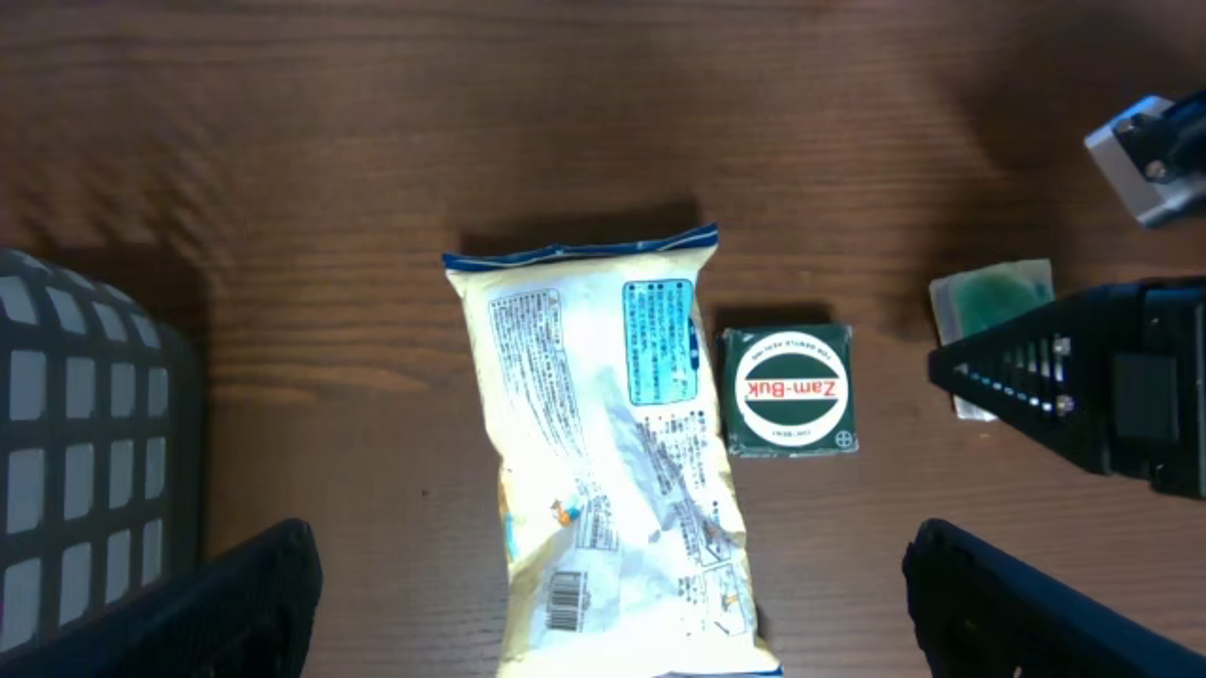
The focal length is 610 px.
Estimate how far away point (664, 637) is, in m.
0.267
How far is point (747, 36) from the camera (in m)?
0.343
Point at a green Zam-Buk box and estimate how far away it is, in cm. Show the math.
Location: (788, 385)
Endpoints: (784, 326), (791, 456)
Apparent size = √((791 - 784)² + (456 - 326)²) = 130 px
Physical size ≈ 6.3 cm
Depth = focal length · physical size / apparent size = 610 · 6.3 / 130 = 29.6 cm
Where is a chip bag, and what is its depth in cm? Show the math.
Location: (630, 609)
Endpoints: (499, 479), (724, 450)
Apparent size = √((724 - 499)² + (479 - 450)²) = 227 px
Physical size ≈ 10.8 cm
Depth = focal length · physical size / apparent size = 610 · 10.8 / 227 = 29.0 cm
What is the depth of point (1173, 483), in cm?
18.6
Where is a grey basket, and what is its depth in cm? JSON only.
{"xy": [102, 392], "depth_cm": 23.6}
